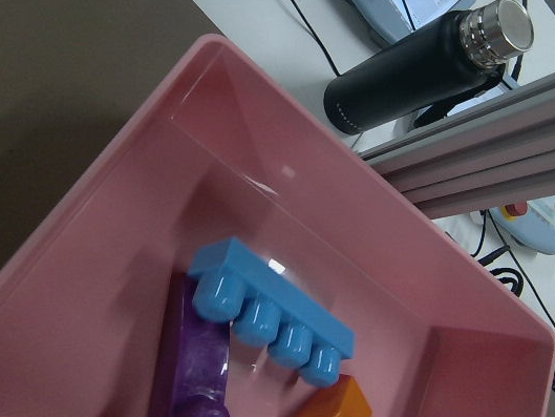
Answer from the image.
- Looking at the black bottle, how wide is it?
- about 6.6 cm
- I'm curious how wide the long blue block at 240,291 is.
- about 4.6 cm
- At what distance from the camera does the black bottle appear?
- about 41.8 cm
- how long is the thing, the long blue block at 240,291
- about 12.3 cm
